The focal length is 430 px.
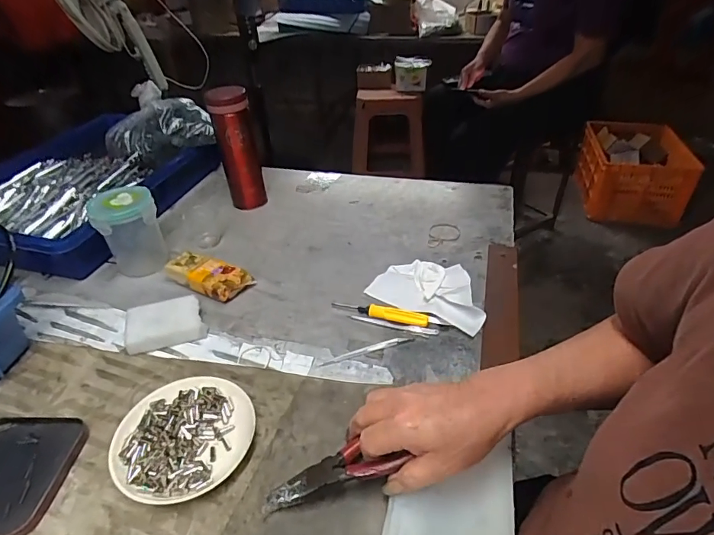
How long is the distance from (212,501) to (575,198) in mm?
1694

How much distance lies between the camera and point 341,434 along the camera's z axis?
1.297ft

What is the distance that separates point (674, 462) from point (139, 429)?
1.274 ft

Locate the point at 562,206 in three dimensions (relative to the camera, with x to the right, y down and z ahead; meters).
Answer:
(0.789, -0.233, 1.661)

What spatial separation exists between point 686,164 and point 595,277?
456 millimetres

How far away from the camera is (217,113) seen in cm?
61.9

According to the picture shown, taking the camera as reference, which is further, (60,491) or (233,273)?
(233,273)

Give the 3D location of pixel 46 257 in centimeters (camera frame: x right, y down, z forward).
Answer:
(-39.4, -1.3, 55.0)

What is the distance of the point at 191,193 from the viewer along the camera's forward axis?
30.48 inches

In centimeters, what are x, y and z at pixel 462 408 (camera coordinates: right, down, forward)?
(7.6, 10.2, 31.2)

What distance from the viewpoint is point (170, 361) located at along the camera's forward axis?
1.528 ft

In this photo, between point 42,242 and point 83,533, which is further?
point 42,242

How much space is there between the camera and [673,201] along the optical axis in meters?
1.524

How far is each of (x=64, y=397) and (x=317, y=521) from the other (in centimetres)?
29.0

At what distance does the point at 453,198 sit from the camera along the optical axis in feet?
2.343

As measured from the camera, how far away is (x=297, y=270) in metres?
0.598

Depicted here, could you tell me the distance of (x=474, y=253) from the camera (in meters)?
0.590

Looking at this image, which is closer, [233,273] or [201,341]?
[201,341]

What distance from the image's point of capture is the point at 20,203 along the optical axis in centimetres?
61.5

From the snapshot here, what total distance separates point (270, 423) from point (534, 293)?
124.6cm

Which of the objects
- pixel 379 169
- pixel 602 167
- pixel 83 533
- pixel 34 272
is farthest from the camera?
pixel 379 169

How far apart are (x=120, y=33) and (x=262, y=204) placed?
132.6cm

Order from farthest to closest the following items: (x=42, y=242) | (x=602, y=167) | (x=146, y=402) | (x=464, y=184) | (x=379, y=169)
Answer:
(x=379, y=169) > (x=602, y=167) > (x=464, y=184) > (x=42, y=242) > (x=146, y=402)
